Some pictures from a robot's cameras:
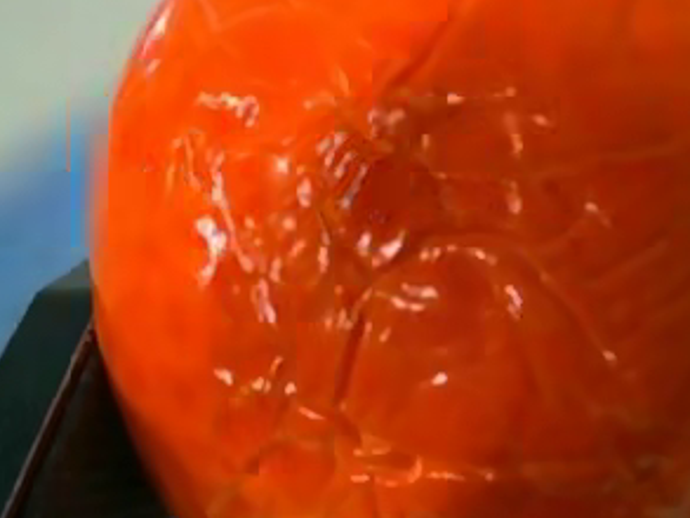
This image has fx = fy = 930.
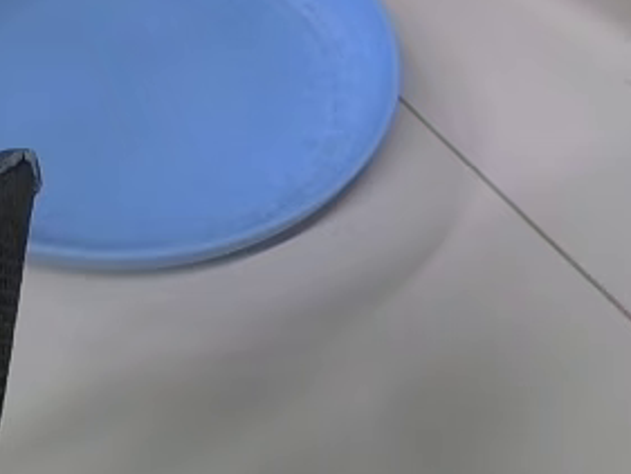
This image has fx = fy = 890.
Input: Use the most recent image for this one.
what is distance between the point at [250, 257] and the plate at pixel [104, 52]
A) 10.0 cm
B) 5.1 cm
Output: A) 10.0 cm
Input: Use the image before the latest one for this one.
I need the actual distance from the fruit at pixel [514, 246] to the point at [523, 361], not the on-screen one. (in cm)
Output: 0.7 cm
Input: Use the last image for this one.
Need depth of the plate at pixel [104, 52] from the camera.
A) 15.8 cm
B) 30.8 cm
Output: B) 30.8 cm
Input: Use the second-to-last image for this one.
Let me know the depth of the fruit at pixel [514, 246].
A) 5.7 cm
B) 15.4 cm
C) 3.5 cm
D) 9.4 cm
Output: A) 5.7 cm
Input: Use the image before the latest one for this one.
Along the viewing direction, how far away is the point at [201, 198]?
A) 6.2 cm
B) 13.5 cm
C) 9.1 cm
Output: A) 6.2 cm
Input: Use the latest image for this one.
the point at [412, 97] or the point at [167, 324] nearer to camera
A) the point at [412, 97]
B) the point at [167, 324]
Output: B) the point at [167, 324]
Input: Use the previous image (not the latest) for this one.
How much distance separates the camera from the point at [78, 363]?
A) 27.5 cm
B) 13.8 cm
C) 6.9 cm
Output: C) 6.9 cm
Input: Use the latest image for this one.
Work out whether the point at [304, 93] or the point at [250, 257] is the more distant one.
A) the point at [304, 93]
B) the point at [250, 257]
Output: A) the point at [304, 93]
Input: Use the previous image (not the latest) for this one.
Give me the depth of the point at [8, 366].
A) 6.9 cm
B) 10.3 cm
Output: A) 6.9 cm
